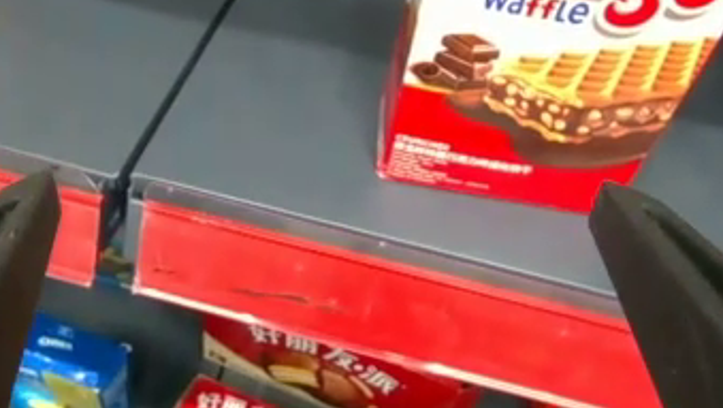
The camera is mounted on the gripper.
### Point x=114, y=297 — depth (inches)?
27.2 inches

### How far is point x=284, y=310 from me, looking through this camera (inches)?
11.3 inches

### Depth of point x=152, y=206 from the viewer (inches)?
11.1 inches

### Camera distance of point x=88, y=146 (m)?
0.295 metres

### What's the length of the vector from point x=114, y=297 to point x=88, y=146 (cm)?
43.6 centimetres

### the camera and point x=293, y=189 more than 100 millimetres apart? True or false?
True

